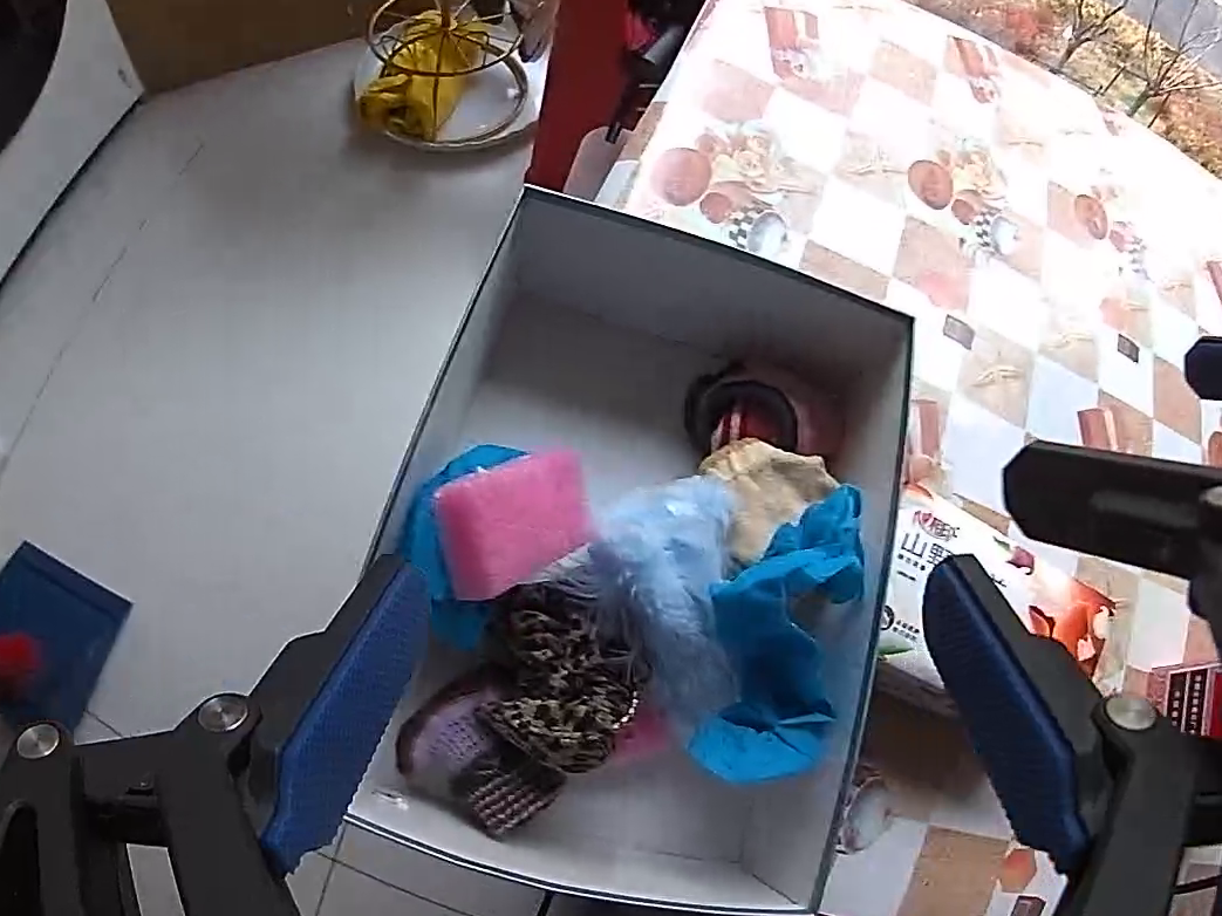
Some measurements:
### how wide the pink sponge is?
4.3 centimeters

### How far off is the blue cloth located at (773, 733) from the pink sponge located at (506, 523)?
13.5 centimeters

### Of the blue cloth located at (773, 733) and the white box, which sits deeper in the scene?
The white box

